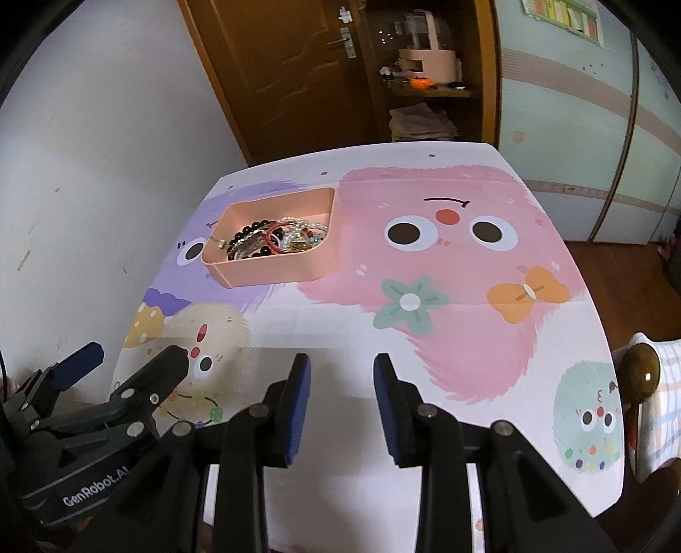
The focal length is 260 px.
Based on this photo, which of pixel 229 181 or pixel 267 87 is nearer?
pixel 229 181

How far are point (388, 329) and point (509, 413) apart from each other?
0.140 m

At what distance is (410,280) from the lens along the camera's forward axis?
0.274m

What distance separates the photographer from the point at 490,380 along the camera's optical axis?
0.192 metres

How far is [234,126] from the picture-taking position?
1260 millimetres

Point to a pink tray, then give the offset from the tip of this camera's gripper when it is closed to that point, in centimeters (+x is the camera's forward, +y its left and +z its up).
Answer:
[273, 268], offset (15.8, 7.8, 6.4)

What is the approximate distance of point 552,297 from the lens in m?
0.218

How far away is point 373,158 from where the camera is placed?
1.501ft

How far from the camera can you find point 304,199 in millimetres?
353

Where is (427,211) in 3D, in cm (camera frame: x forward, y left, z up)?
(33.5, -12.0, 11.4)

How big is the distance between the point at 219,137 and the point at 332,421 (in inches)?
61.05

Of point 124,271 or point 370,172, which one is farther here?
point 124,271

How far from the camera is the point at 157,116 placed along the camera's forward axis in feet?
2.335

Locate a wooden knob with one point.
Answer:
(643, 374)

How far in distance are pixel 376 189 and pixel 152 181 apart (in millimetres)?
951

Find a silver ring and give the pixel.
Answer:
(220, 241)

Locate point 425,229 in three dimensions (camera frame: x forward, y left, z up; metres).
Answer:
(0.314, -0.107, 0.081)

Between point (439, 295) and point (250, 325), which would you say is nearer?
point (439, 295)

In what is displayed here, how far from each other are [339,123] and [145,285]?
1291 mm

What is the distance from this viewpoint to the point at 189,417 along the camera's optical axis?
224 mm
